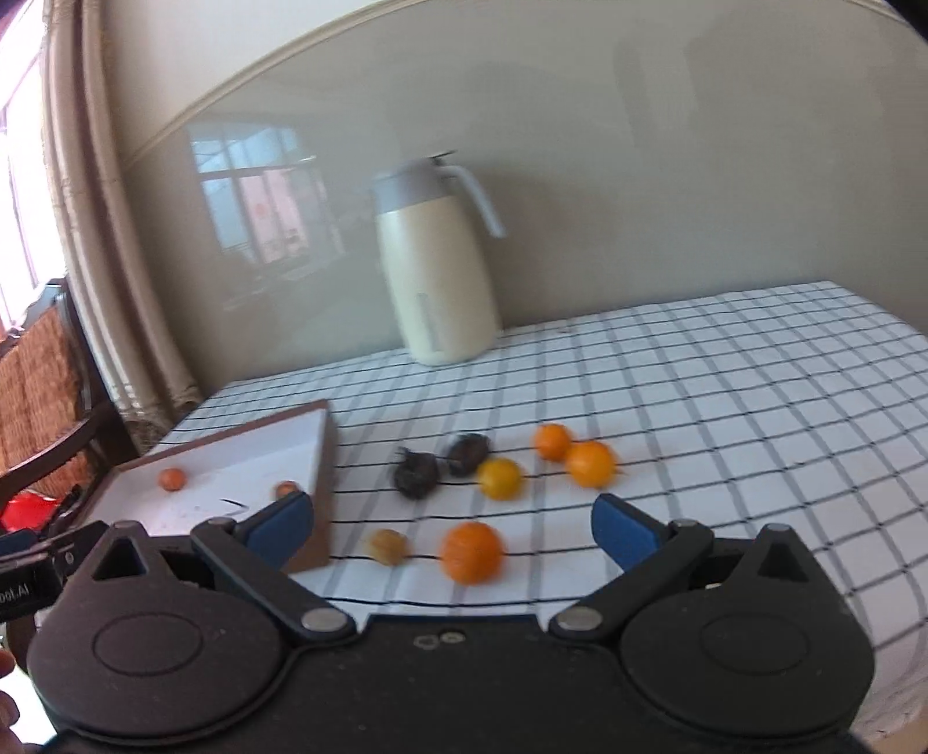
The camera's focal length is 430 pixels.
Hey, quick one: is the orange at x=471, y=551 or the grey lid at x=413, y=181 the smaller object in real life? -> orange
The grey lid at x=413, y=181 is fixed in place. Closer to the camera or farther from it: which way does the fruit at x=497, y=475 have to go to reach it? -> farther
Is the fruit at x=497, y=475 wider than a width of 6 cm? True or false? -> false
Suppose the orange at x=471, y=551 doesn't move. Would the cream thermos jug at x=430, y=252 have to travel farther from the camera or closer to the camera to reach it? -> closer
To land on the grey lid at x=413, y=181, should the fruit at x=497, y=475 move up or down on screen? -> up
